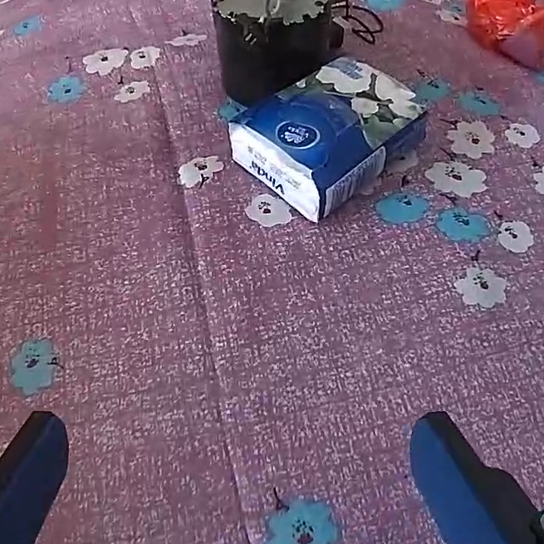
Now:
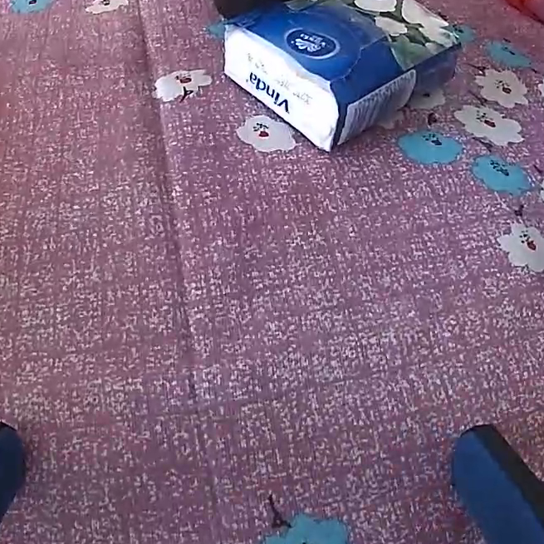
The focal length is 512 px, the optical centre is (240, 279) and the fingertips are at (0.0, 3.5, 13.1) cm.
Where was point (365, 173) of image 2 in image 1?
[346, 237]
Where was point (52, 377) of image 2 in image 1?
[119, 412]
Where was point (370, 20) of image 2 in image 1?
[346, 104]
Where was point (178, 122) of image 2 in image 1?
[199, 206]
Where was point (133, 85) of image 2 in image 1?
[161, 173]
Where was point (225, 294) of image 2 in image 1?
[240, 344]
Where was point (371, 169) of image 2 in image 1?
[352, 233]
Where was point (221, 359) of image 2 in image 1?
[238, 392]
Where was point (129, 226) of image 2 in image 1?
[167, 296]
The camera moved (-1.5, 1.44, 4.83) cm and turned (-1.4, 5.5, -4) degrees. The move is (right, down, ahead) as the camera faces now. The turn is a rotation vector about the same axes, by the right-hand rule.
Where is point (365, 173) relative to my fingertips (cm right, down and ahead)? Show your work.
Match in image 1: (346, 237)
Lens distortion: small
Without the rotation = (346, 237) rotated by (1.4, -5.5, 4) degrees = (299, 231)
Disparity in x = 299 - 365 = -66 px
Pixels from centre = 299 - 240 = 59 px
Depth = (focal length × move right - pixels from centre × move ahead) / disparity = (512 × (-1.5) - 59 × 4.83) / (-66) = (-768 - 284.97) / (-66) = -1052.97 / (-66) = 16.0 cm
Right of the camera ≈ 4.0 cm
Down from the camera ≈ -3.4 cm
From the fingertips = (right, down, depth) - fingertips = (4.0, -3.4, 16.0) - (0.0, 3.5, 13.1) = (4.0, -6.9, 2.9) cm
If I closed now, would that point be between the fingertips? no
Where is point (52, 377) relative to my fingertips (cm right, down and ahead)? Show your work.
Match in image 1: (119, 412)
Lens distortion: large, but it mostly cancels out here
Without the rotation = (119, 412) rotated by (1.4, -5.5, 4) degrees = (58, 392)
Disparity in y = 392 - 377 = 15 px
Pixels from centre = 392 - 279 = 113 px
Depth = (focal length × move down - pixels from centre × move ahead) / disparity = (512 × 1.44 - 113 × 4.83) / 15 = (737.28 - 545.79) / 15 = 191.49 / 15 = 12.8 cm
Right of the camera ≈ -5.0 cm
Down from the camera ≈ 2.6 cm
From the fingertips = (right, down, depth) - fingertips = (-5.0, 2.6, 12.8) - (0.0, 3.5, 13.1) = (-5.0, -0.9, -0.3) cm
If I closed now, would that point be between the fingertips? maybe
